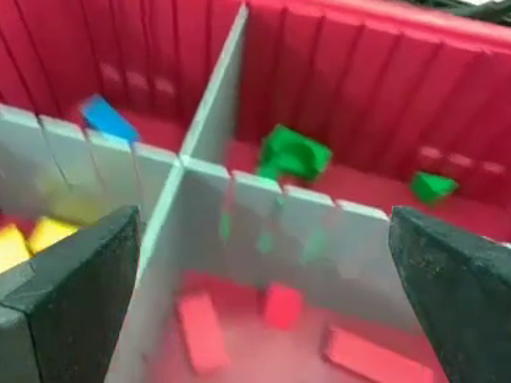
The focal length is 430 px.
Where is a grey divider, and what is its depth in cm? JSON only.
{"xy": [202, 127], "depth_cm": 28.9}
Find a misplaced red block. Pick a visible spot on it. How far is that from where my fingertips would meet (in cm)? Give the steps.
Where the fingertips would meet: at (267, 224), depth ≈ 11.0 cm
Misplaced red block: at (283, 299), depth ≈ 37.9 cm
Forward = object depth - fingertip depth = 37.9 - 11.0 = 26.9 cm
Right of the fingertips ≈ 4.0 cm
Down from the fingertips ≈ 11.4 cm
Total distance = √(forward² + right² + down²) = √(26.9² + 4.0² + 11.4²) = 29.5 cm
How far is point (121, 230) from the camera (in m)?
0.089
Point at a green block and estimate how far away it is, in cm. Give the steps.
Pixel: (431, 186)
Edges: (412, 185), (451, 193)
Size in pixels = √((451 - 412)² + (193 - 185)²) = 40 px
True size ≈ 4.1 cm
Distance from the camera = focal length × true size / size in pixels = 430 × 4.1 / 40 = 44.1 cm
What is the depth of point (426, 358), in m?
0.379
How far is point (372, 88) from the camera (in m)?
0.390
